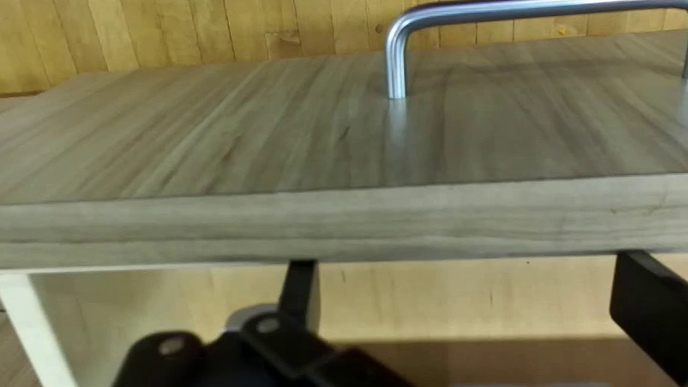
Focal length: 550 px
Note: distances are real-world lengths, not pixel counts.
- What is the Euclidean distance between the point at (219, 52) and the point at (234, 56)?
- approx. 0.025 metres
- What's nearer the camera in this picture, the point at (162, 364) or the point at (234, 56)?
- the point at (162, 364)
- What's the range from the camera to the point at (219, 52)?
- approx. 0.926 metres
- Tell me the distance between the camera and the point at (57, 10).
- approx. 0.927 metres
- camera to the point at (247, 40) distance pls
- approx. 0.909 metres
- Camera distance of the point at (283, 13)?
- approx. 0.883 metres
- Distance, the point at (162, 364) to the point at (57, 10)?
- approx. 0.988 metres
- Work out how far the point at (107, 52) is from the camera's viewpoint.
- approx. 0.949 metres
